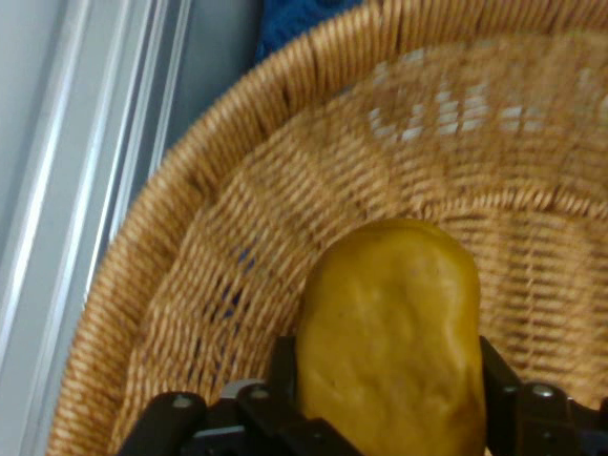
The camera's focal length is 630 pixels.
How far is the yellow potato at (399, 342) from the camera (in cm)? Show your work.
Physical size: about 4.4 cm
Edge pixels: (296, 348), (480, 338)
Size in the image = sqrt((480 - 296)^2 + (348 - 338)^2) = 184 px
Distance = focal length * physical size / size in the image = 630 * 4.4 / 184 = 15.1 cm
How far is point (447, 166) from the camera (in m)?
0.235
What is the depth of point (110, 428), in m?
0.187
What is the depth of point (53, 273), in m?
0.350
